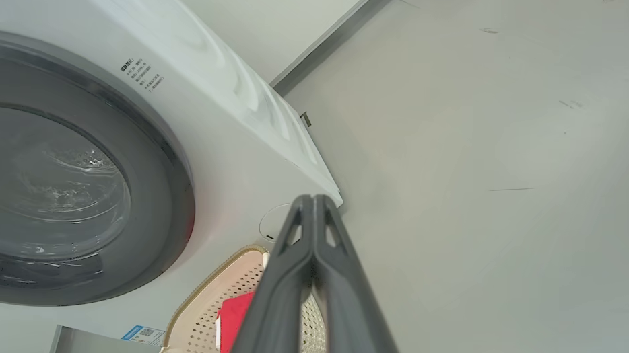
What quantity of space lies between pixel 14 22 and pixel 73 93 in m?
0.088

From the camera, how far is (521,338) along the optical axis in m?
0.392

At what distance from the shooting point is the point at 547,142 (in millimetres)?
498

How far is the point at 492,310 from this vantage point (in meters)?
0.425

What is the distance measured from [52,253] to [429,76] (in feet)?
2.608

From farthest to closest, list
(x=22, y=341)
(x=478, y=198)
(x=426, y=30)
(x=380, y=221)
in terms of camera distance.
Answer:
1. (x=22, y=341)
2. (x=426, y=30)
3. (x=380, y=221)
4. (x=478, y=198)

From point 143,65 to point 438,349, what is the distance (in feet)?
1.690

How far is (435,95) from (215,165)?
1.524 feet

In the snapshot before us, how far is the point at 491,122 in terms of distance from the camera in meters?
0.574

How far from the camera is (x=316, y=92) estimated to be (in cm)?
100.4

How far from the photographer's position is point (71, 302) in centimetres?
54.2

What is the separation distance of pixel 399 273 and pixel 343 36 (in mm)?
823

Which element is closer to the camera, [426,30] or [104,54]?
[104,54]

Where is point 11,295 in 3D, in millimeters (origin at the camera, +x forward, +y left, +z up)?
(502, 489, -193)

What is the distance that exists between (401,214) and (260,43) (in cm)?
68.0

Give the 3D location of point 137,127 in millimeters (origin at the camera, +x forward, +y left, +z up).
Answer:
(388, 213, 59)

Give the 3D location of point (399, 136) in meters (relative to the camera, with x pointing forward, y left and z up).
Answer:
(0.693, -0.172, 0.083)

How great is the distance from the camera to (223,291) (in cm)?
61.1

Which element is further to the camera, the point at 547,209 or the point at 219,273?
the point at 219,273

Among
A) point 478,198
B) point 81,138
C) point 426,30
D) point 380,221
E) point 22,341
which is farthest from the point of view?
point 22,341

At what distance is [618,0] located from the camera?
1.778 ft

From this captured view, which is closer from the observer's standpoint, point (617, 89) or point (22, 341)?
point (617, 89)

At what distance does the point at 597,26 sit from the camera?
0.545 m
